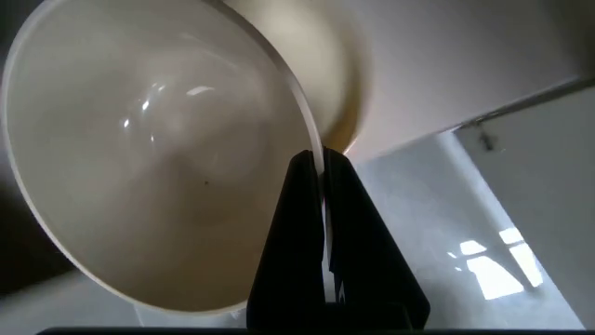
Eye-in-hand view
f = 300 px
the point at (130, 136) depth from viewpoint (meters) = 0.189
the plate at (335, 84) or the bowl at (158, 167) farther away = plate
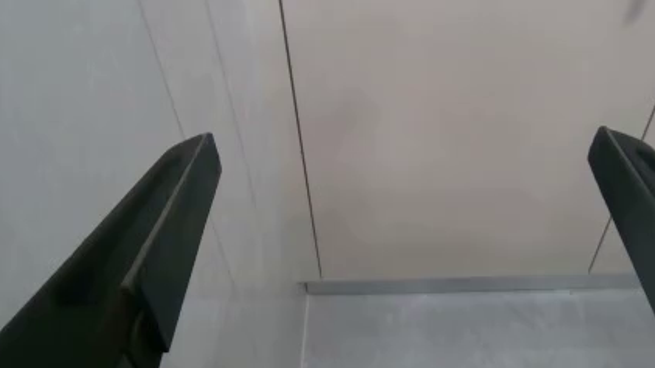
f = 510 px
the point at (610, 288) depth from viewpoint (meters) = 0.832
the point at (444, 124) or the grey floor at (495, 351) farther away = grey floor at (495, 351)
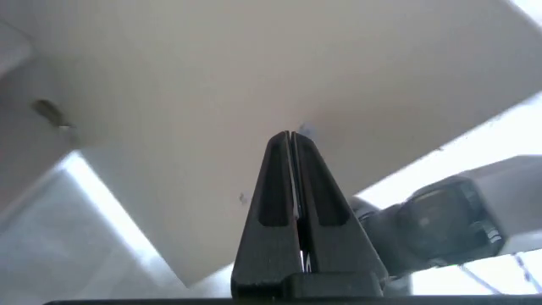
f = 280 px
the point at (6, 259) depth from viewpoint (meters) = 0.555
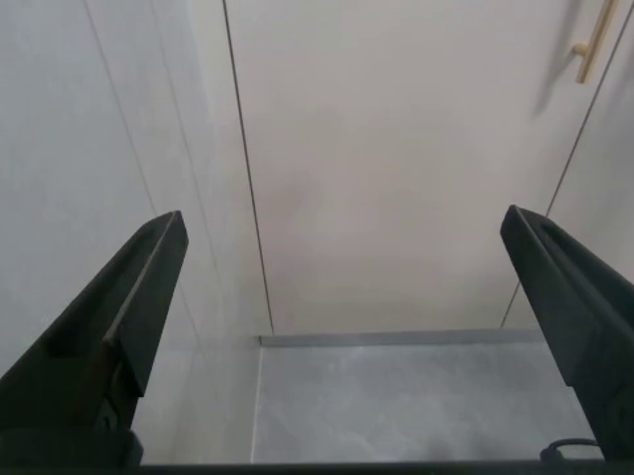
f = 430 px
the grey floor at (422, 396) depth from viewpoint (meters) = 0.782
